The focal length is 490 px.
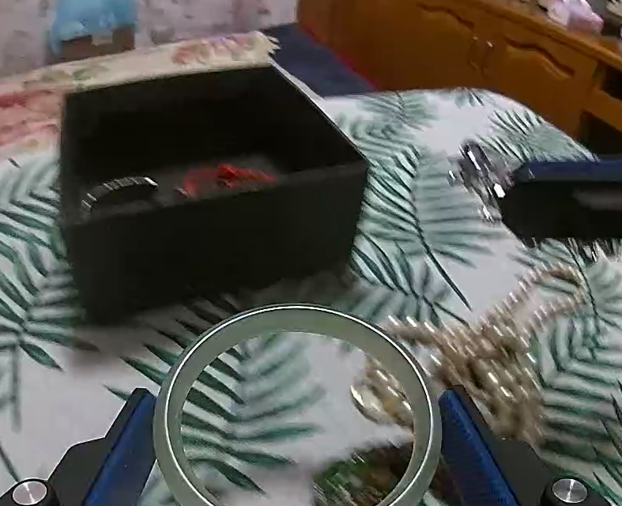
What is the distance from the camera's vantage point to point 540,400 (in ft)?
0.586

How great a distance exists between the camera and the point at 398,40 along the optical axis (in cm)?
168.4

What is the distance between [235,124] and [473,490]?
252 mm

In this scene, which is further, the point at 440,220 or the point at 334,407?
the point at 440,220

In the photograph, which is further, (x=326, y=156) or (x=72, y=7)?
(x=72, y=7)

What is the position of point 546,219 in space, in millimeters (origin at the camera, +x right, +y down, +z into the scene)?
(64, -10, 121)

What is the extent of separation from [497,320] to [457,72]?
147.8 cm

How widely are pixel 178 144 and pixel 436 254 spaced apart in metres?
0.164

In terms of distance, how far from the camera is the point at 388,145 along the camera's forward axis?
336 mm

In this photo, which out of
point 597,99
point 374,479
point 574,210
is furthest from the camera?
point 597,99

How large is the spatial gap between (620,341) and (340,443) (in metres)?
0.163

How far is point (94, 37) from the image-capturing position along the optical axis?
1597 mm

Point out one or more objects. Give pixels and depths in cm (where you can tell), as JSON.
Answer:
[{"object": "pale green jade bangle", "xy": [223, 353]}, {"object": "black open box", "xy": [207, 199], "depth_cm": 17.5}, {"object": "gold chain", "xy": [499, 341]}, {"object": "wooden dresser", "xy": [499, 41], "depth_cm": 131.3}]

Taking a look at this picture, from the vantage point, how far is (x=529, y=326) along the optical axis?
21.9 centimetres

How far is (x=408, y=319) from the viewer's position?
8.45 inches

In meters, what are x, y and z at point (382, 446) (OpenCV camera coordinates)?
(0.026, 0.070, 0.166)

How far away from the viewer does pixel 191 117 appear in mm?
278

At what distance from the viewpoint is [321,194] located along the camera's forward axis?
0.642ft
